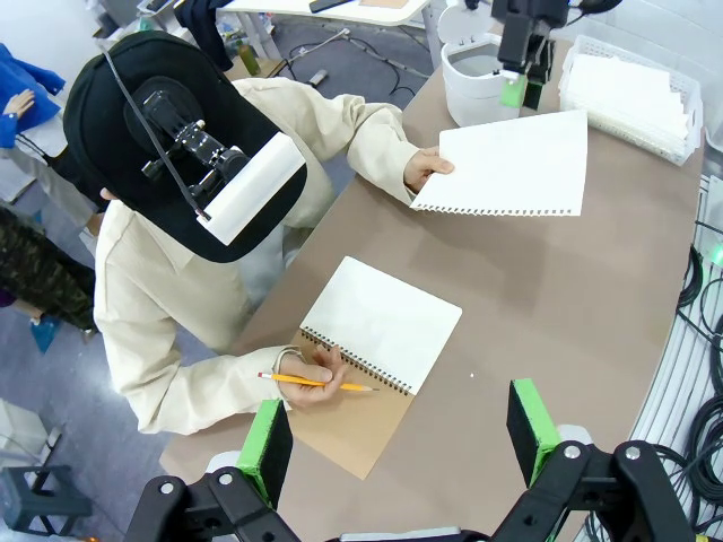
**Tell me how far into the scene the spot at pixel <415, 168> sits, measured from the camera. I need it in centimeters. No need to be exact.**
57 cm.

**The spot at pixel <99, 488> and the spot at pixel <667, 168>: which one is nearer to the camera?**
The spot at pixel <667, 168>.

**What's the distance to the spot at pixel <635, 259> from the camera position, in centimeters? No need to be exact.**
54 cm.

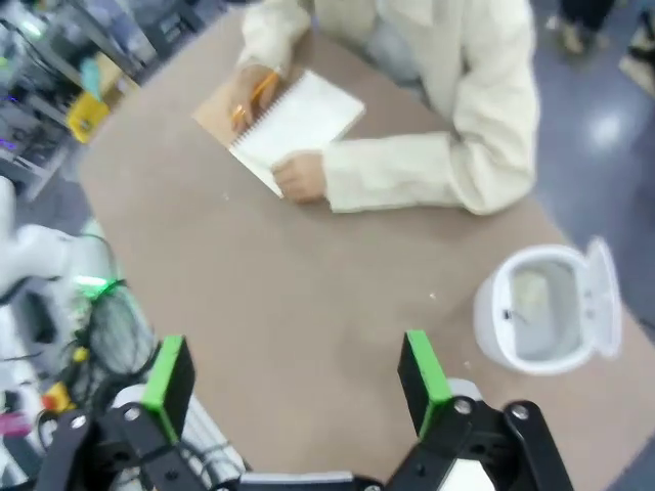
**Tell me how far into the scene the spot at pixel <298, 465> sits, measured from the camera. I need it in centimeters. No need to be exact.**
50 cm.

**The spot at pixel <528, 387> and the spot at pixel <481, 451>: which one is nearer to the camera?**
The spot at pixel <481, 451>.

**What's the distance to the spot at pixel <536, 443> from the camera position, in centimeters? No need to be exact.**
7 cm.

